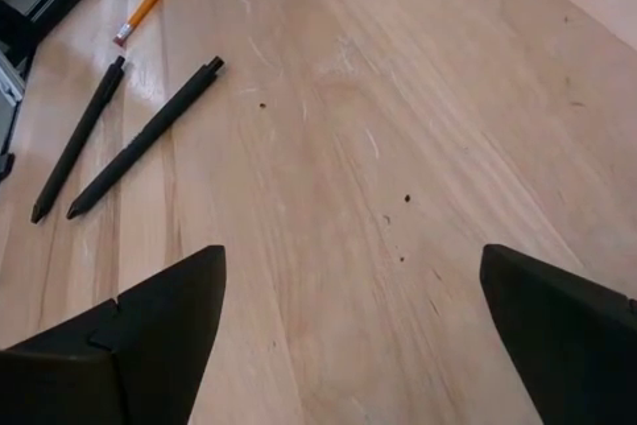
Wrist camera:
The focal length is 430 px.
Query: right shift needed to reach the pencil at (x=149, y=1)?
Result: no
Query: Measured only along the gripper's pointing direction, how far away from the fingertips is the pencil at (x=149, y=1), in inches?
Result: 12
